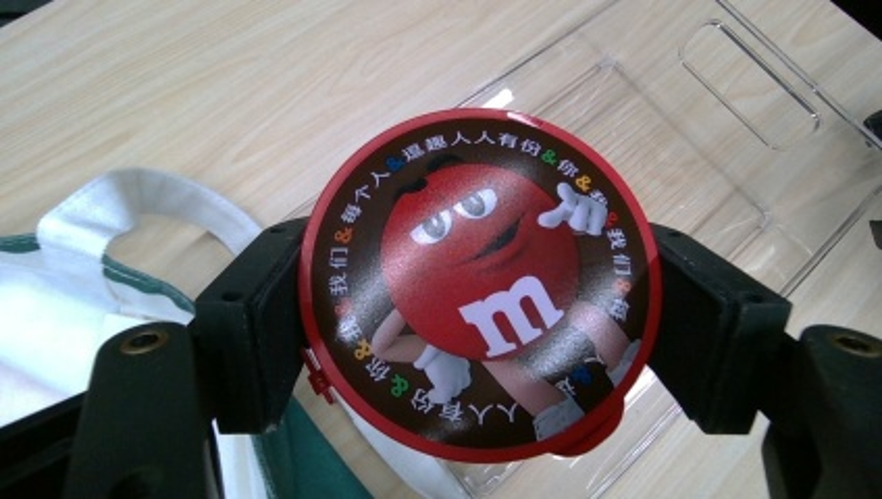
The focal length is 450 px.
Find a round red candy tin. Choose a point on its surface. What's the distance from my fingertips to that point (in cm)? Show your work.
Where the fingertips would meet: at (481, 257), depth ≈ 11.2 cm
Round red candy tin: at (479, 275), depth ≈ 6.8 cm
Forward = object depth − fingertip depth = 6.8 − 11.2 = -4.4 cm
Right of the fingertips ≈ -0.4 cm
Down from the fingertips ≈ 0.2 cm
Straight-line distance = √(forward² + right² + down²) = √((-4.4)² + (-0.4)² + 0.2²) = 4.4 cm
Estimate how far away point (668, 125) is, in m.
0.304
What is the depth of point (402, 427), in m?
0.065
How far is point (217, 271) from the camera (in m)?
0.252
